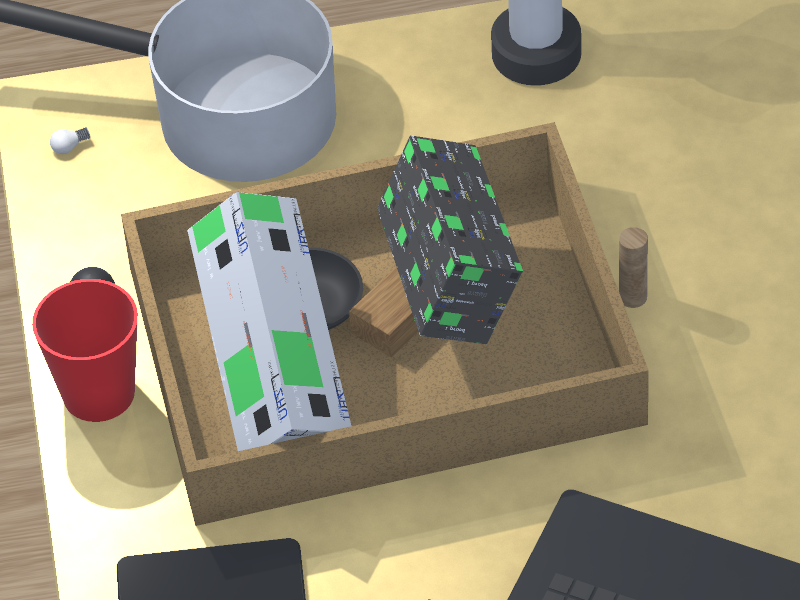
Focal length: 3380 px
Q1. What's the as-the-crow-flies distance from the cup at pixel x=90, y=346 to the cylinder at pixel x=633, y=267? Use a full sentence.
A1. The 3D distance between the cup at pixel x=90, y=346 and the cylinder at pixel x=633, y=267 comes to 0.48 m.

Q2. What depth would a depth sensor at the camera report for the surface at x=669, y=84? Use a full sentence.
A2. The depth of the surface at x=669, y=84 is 3.18 m.

Q3. Checking: how far is the cup at pixel x=90, y=346 from my camera right now? Use a full sentence.
A3. The cup at pixel x=90, y=346 has a depth from the camera of 2.97 m.

Q4. Give me the depth of the box at pixel x=267, y=321. Use a full sentence.
A4. Measured from the camera, the box at pixel x=267, y=321 is 2.85 m away.

Q5. How far apart, point to point, are the surface at x=529, y=216 and the box at pixel x=267, y=321? Use a full sentence.
A5. The estimated distance from the box at pixel x=267, y=321 to the surface at x=529, y=216 is 0.34 m.

Q6. Is the cylinder at pixel x=633, y=267 less than 1.5 m from the camera? Write 1 for yes and 0 for no.
A6. 0

Q7. Give me the range from the camera to the surface at x=227, y=470. Use a full sentence.
A7. In this image, the depth of the surface at x=227, y=470 is roughly 2.83 m.

Q8. Is the camera more than 3.8 m away from the surface at x=426, y=443? Write 1 for yes and 0 for no.
A8. 0

